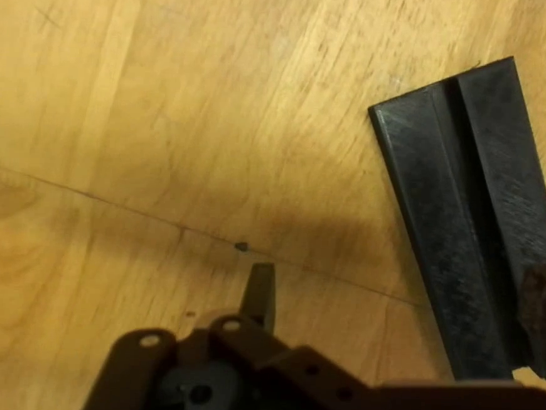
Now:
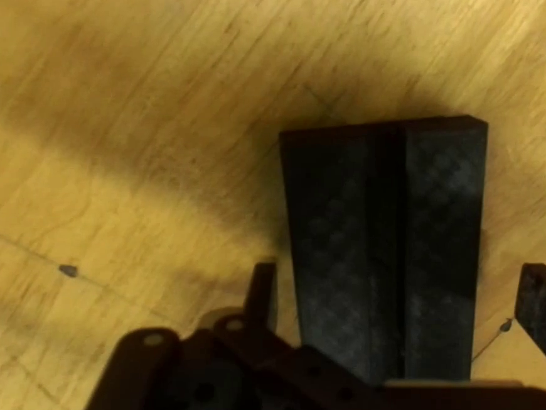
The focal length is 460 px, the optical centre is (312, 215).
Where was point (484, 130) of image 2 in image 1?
[513, 67]
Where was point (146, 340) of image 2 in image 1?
on the gripper
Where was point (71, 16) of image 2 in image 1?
[223, 66]
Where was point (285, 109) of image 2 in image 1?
[368, 90]
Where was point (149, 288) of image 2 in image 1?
[299, 248]
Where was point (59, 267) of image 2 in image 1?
[235, 245]
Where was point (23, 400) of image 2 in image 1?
hidden
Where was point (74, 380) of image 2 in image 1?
hidden
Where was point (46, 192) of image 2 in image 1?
[220, 190]
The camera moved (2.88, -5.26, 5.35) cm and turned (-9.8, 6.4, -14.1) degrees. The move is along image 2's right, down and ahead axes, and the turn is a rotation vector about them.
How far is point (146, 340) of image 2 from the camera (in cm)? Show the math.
Same point in image 1: it moves with the camera, so can't triangulate
Depth by eye: about 10.5 cm
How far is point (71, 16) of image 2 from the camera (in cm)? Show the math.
Same point in image 1: (223, 66)
Lens distortion: small
Corrected for the turn = (223, 66) rotated by (9.8, -6.4, 14.1) degrees = (213, -58)
Disparity in x = 213 - 71 = 142 px
Pixels from centre = 213 - 312 = -99 px
Depth = (focal length * move right - pixels from centre * move ahead) / disparity = (460 * 2.88 - (-99) * 5.35) / 142 = (1324.8 - (-529.65)) / 142 = 1854.45 / 142 = 13.1 cm
